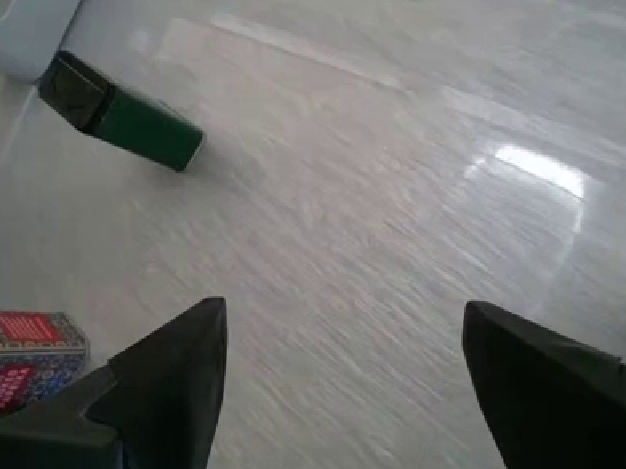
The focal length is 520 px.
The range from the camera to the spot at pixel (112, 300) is 35 centimetres.
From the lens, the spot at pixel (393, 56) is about 29 centimetres away.
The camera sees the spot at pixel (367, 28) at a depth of 30 centimetres.
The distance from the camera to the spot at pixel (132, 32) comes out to 39 centimetres.
